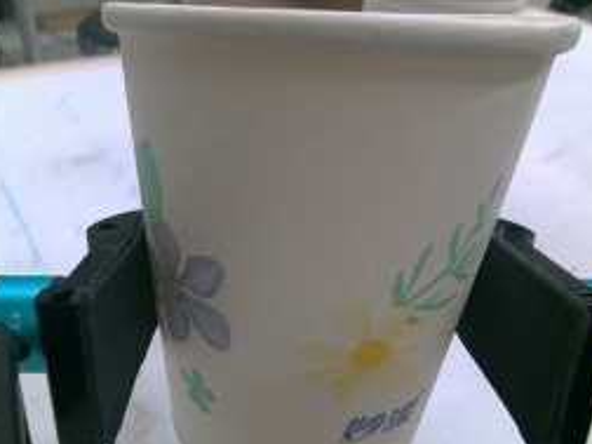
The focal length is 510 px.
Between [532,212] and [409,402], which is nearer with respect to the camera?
[409,402]

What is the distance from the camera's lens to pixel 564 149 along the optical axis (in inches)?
13.55

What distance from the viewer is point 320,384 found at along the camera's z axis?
8.0 centimetres

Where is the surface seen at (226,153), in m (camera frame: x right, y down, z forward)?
(-0.009, -0.009, 0.065)

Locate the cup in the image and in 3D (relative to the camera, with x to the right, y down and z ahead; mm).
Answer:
(323, 252), at (3, 4, 69)

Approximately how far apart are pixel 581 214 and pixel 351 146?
0.26 meters

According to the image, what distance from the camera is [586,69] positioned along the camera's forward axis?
49.1 cm

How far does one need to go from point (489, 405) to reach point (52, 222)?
0.19 metres

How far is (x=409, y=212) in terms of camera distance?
0.07m

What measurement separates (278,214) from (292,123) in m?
0.01

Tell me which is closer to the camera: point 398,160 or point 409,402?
point 398,160

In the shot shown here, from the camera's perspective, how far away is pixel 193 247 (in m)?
0.07

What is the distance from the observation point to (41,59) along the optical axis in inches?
63.38

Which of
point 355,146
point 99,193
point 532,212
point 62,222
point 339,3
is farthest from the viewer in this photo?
point 339,3

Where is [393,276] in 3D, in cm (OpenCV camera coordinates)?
(1.4, 0.8, 7.3)

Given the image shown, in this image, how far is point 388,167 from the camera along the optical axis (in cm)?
6.4

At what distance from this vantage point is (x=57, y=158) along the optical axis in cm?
26.3
